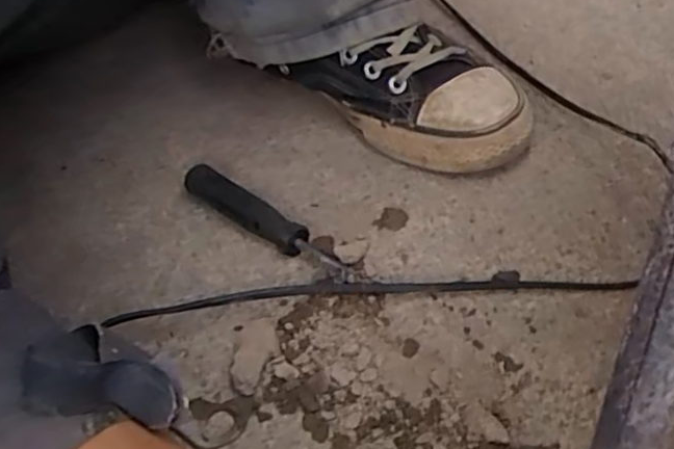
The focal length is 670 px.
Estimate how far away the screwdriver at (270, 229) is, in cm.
39.9
